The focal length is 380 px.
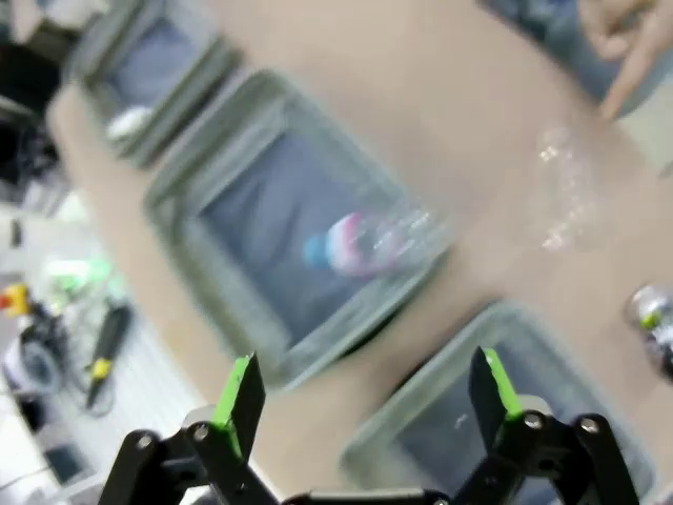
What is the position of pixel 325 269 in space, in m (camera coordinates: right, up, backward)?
(-0.009, -0.006, -0.419)

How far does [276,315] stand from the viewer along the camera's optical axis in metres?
0.430

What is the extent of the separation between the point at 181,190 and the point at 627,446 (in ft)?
1.894

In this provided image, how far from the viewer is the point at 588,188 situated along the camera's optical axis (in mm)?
351

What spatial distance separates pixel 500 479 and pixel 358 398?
343 mm

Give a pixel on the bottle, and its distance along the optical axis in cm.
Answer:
(373,242), 30.3 cm

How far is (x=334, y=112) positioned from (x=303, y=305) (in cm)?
23.0

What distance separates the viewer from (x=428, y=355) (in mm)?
387

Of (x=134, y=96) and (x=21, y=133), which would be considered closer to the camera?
(x=134, y=96)

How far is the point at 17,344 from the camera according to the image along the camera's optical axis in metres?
0.728

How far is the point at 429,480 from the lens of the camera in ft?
1.210

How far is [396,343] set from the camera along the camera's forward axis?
0.396 meters

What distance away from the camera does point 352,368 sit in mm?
407

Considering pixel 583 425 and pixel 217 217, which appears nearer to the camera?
pixel 583 425

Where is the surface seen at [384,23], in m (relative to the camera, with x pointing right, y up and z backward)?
(0.065, 0.310, -0.429)

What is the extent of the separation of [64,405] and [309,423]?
0.683 m

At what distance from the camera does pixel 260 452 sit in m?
0.427

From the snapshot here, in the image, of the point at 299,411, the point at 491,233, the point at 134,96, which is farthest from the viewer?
the point at 134,96
